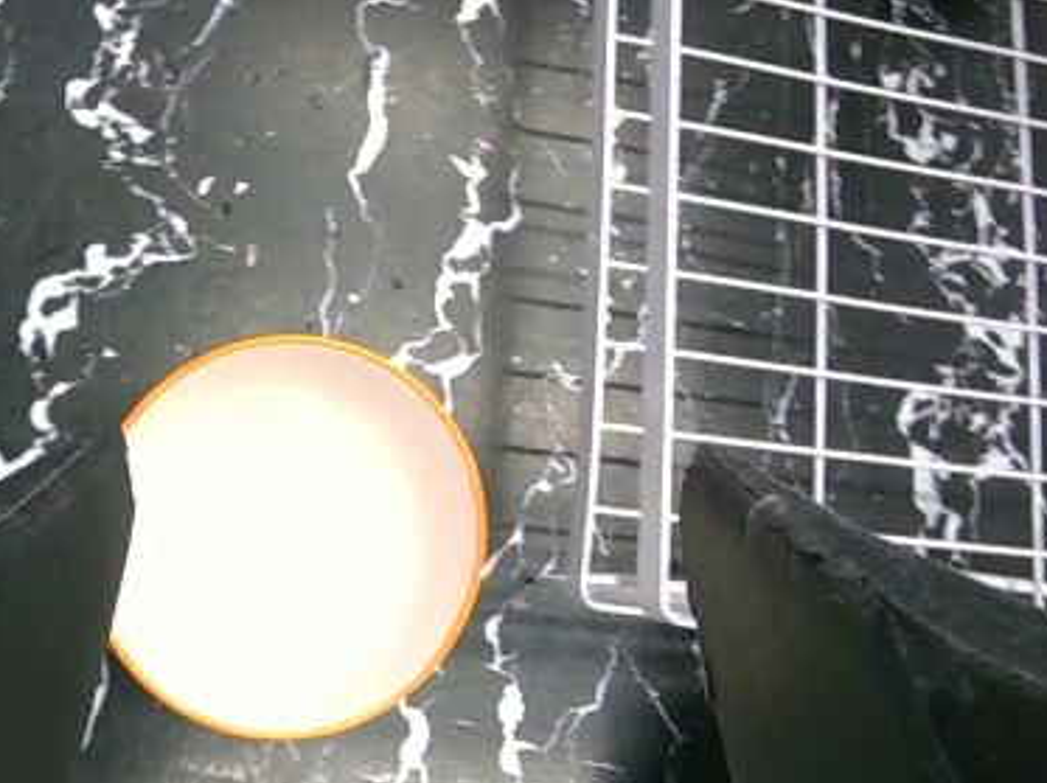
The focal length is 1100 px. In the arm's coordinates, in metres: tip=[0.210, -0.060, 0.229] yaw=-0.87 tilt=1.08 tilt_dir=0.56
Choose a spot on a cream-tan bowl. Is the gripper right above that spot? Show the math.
Cream-tan bowl: pixel (307, 537)
Where the gripper would land: (255, 496)
Error right in the picture ≈ 0.016 m
Error up in the picture ≈ -0.012 m
Picture right, in the arm's axes = (cos(yaw), sin(yaw)) = (cos(-0.87), sin(-0.87)) = (0.645, -0.764)
Picture up, in the arm's axes = (-sin(yaw), cos(yaw)) = (0.764, 0.645)
Move = error right × picture right + error up × picture up = 0.016 × (0.645, -0.764) + (-0.012) × (0.764, 0.645) = (0.001, -0.020) m
Target = tip + move = (0.210, -0.060) + (0.001, -0.020) = (0.211, -0.080) m
Length of the move = √(0.001² + (-0.020)²) = 0.02002 m
Lined up (within 0.02 m)? 0.02002 ≥ 0.02, so no
